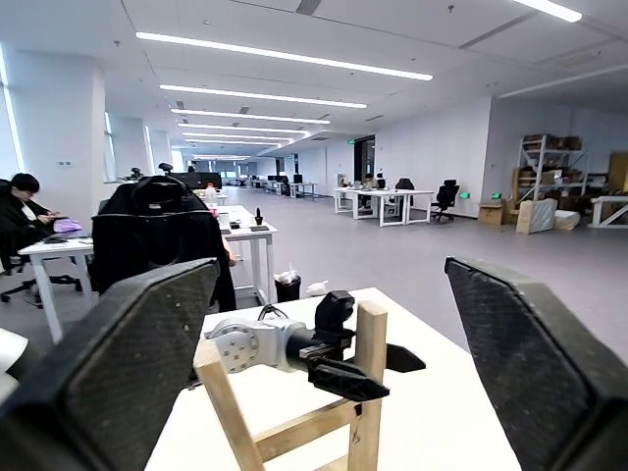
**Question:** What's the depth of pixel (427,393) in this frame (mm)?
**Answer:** 522 millimetres

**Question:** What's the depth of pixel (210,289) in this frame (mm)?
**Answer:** 95 millimetres

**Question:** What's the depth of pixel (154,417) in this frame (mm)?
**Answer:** 71 millimetres

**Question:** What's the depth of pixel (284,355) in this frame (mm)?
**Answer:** 355 millimetres

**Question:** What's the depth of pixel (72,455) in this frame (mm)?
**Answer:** 53 millimetres

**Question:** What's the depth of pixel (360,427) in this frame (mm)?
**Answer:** 320 millimetres

